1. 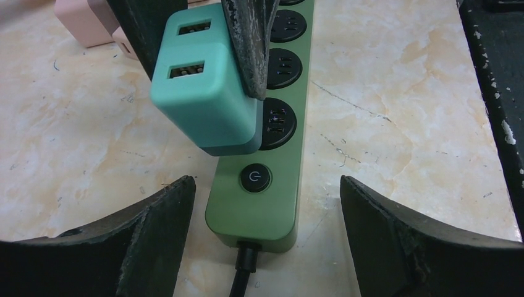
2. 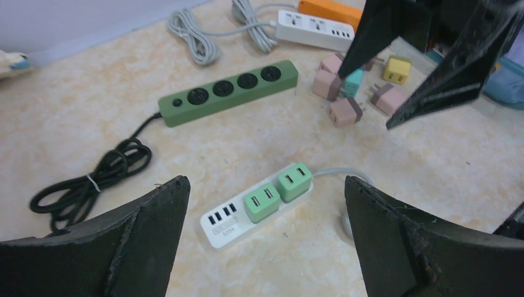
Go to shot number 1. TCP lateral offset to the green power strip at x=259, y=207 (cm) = left 0.3
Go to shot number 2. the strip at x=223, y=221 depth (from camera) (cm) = 34.5
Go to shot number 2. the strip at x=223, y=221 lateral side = left
